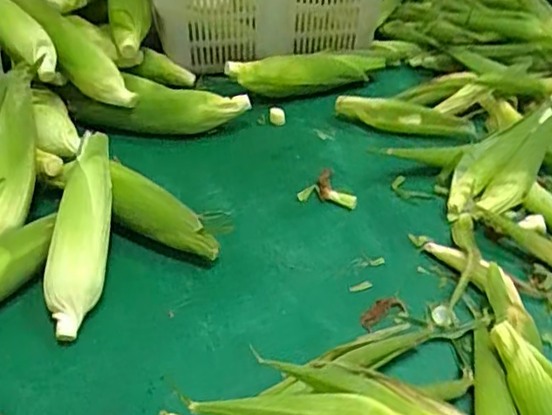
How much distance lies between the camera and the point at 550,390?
0.553m

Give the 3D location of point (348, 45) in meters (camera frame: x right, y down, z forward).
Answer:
(0.134, -0.299, 1.111)

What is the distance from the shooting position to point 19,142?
0.810 m

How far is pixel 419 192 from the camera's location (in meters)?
0.852

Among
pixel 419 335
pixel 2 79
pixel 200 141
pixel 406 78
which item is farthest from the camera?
pixel 406 78

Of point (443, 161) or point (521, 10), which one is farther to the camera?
point (521, 10)

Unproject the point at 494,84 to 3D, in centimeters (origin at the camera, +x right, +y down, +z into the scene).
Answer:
(36.3, -20.4, 99.5)

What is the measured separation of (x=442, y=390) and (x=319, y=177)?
36.5 centimetres

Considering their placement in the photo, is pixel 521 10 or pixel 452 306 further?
pixel 521 10

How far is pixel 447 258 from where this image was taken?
28.71 inches

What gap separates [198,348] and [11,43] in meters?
0.543

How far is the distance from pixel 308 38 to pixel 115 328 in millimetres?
645

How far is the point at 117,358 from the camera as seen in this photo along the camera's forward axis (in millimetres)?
646

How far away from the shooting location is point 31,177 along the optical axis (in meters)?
0.830

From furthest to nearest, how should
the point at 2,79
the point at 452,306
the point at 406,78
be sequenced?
the point at 406,78
the point at 2,79
the point at 452,306

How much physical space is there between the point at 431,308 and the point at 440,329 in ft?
0.103

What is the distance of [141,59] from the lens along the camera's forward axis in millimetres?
989

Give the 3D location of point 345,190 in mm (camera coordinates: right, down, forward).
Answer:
(98, -24, 841)

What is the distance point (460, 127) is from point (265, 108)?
314 millimetres

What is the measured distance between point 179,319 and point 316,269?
178mm

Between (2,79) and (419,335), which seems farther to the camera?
(2,79)

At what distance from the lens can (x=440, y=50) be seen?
1109 millimetres

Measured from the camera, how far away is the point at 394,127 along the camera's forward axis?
3.128 ft
